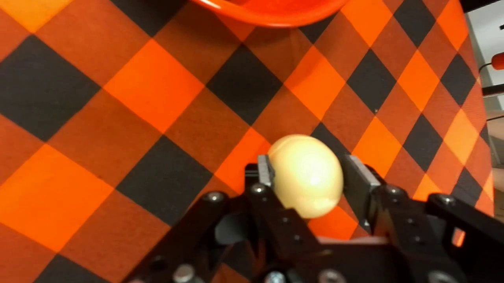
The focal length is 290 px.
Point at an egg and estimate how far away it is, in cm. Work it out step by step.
Pixel: (308, 176)
Edges: (299, 134), (314, 218)
Span in the image = √((314 - 299)² + (218 - 134)²) = 85 px
Actual span ≈ 4.8 cm
Distance = focal length · actual span / span in the image = 290 · 4.8 / 85 = 16.4 cm
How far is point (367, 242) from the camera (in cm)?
9.8
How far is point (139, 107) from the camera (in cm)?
16.4
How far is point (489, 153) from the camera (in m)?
0.305
